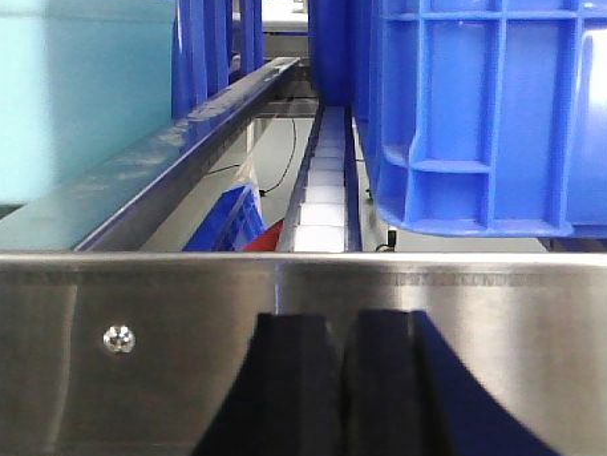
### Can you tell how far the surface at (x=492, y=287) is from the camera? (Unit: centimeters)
19.8 centimetres

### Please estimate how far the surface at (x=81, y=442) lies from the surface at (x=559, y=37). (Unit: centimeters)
22.4 centimetres

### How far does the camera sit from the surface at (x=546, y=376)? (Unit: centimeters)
19.9 centimetres

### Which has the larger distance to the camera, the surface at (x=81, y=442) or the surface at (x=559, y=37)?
the surface at (x=559, y=37)

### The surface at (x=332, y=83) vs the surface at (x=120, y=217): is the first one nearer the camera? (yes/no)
no

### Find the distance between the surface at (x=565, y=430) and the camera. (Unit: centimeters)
21.8 centimetres

